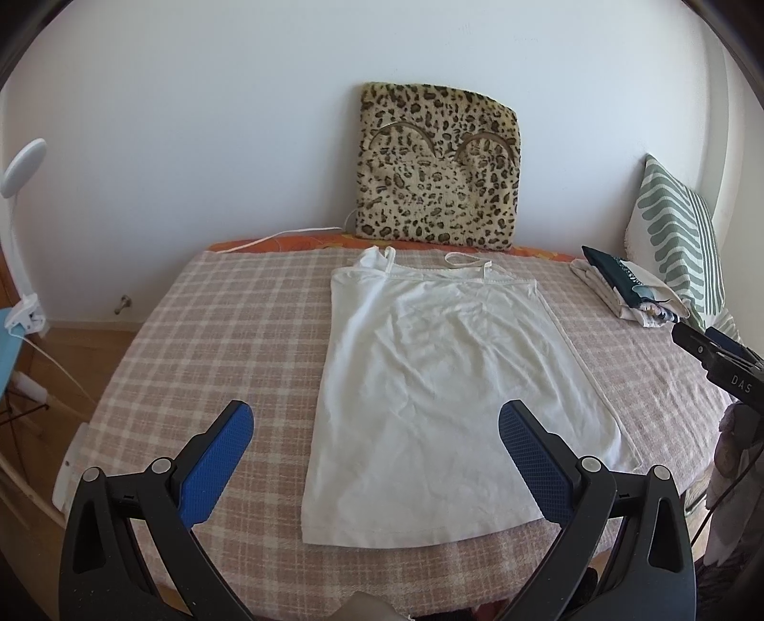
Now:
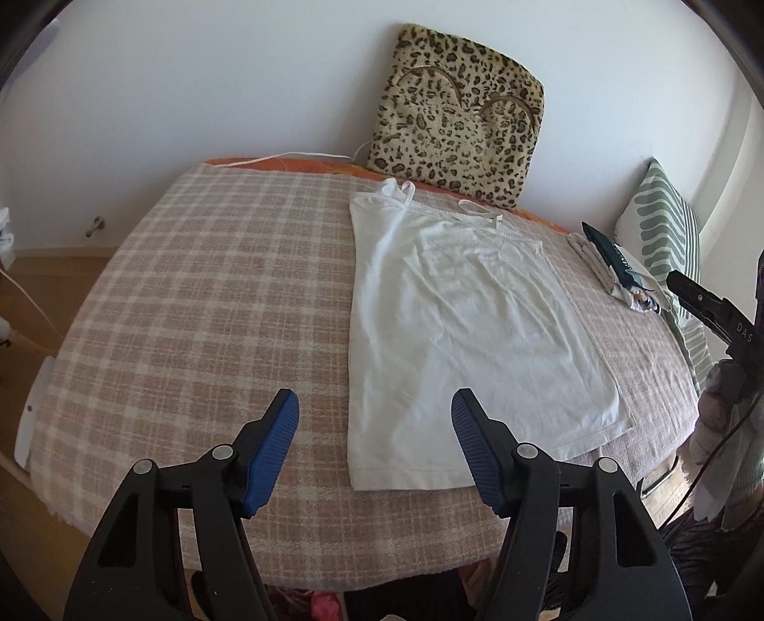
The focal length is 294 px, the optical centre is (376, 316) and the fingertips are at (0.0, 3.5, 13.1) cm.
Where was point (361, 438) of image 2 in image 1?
[312, 501]
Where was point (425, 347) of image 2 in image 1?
[384, 418]
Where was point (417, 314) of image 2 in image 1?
[381, 386]
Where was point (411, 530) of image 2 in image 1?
[357, 581]
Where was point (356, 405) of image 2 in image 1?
[311, 474]
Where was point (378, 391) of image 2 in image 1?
[332, 462]
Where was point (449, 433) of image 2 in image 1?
[398, 498]
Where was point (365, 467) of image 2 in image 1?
[312, 525]
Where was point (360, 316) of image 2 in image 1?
[324, 395]
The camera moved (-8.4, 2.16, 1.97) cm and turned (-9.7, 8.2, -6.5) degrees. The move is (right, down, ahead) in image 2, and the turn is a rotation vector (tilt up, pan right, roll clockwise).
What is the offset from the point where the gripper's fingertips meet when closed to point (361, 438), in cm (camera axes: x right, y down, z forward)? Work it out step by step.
Match in image 1: (312, 501)
Lens distortion: too large to triangulate
Depth by eye ≈ 19.0 cm
Right of the camera ≈ -1.1 cm
Down from the camera ≈ 8.3 cm
Offset = (right, down, depth) - fingertips = (-1.1, 8.3, 19.0) - (0.0, 3.5, 13.1) = (-1.1, 4.8, 5.9) cm
Would the fingertips close on that exact spot? no
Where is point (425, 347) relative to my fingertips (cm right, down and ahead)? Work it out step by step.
Match in image 1: (384, 418)
Lens distortion: small
Without the rotation = (384, 418) rotated by (9.7, -8.2, 6.5) degrees = (334, 363)
Shift in x = 334 - 425 = -91 px
Pixels from centre = 334 - 376 = -42 px
Depth = (focal length × move right - pixels from centre × move ahead) / shift = (294 × (-8.4) - (-42) × 1.97) / (-91) = (-2469.6 - (-82.74)) / (-91) = -2386.86 / (-91) = 26.2 cm
Right of the camera = (x - centre x) × depth / focal length = (425 - 376) × 26.2 / 294 = 4.4 cm
Down from the camera = (y - centre y) × depth / focal length = (347 - 316) × 26.2 / 294 = 2.8 cm
Offset = (right, down, depth) - fingertips = (4.4, 2.8, 26.2) - (0.0, 3.5, 13.1) = (4.4, -0.7, 13.1) cm
Would the fingertips close on that exact spot? no
